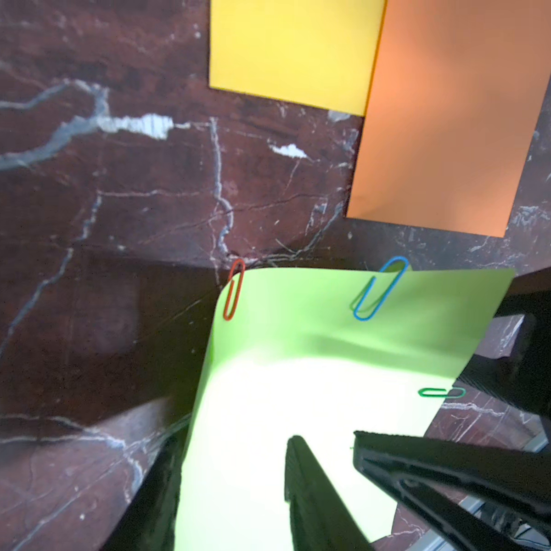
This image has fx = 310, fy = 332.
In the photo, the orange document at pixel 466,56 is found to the right of the gripper.
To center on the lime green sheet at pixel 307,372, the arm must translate right.
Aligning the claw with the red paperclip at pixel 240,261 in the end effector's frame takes zero centimetres to the right and four centimetres up.
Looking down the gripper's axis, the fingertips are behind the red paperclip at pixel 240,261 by four centimetres.
